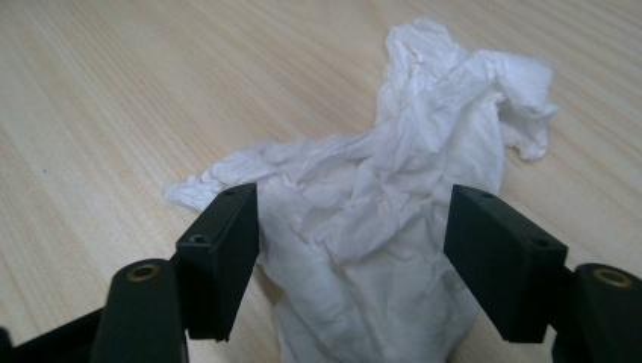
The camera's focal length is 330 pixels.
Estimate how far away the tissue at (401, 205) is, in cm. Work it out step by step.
Physical size ≈ 10.6 cm
Opposite edges: (282, 292), (548, 100)
Size in the image = √((548 − 282)² + (292 − 100)²) = 328 px
Distance = focal length × physical size ÷ size in the image = 330 × 10.6 ÷ 328 = 10.7 cm
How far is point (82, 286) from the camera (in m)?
0.11
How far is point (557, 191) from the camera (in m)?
0.11
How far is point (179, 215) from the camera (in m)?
0.12
